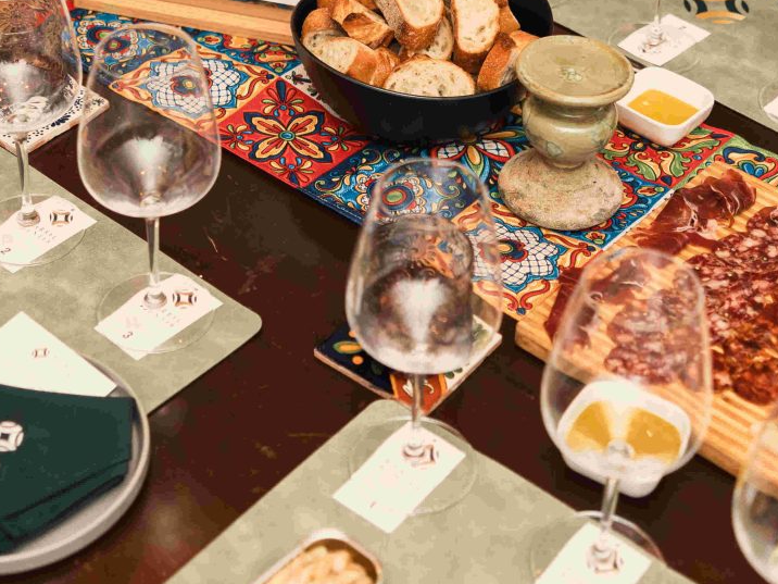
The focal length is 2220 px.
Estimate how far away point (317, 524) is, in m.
1.402
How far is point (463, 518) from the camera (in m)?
1.408
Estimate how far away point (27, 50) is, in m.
1.601
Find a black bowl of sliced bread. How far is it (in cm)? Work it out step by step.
Location: (419, 42)
Edges: (298, 53), (552, 29)
Size in pixels = sqrt((552 - 298)**2 + (53 - 29)**2) = 255 px
True size ~ 19.7 cm
Depth = focal length * true size / size in pixels = 2220 * 19.7 / 255 = 171.5 cm
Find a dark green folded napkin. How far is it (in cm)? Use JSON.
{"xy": [9, 456], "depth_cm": 140.3}
